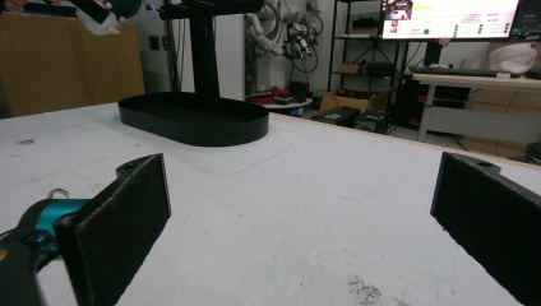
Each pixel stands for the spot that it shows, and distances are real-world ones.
Measured point to point, point (42,80) and point (232,221) are one thousand nine hundred thirty-two millimetres apart.
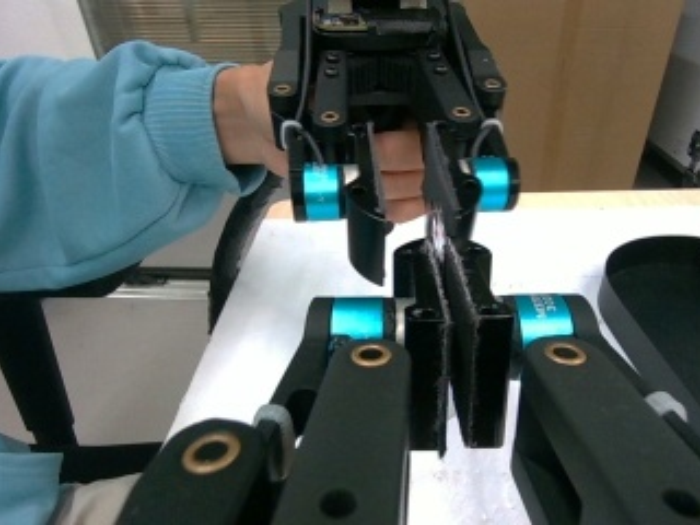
Measured point to point, point (62,36) and the black oval tray @ (690,329) are two thousand four hundred thirty-three millimetres apart.
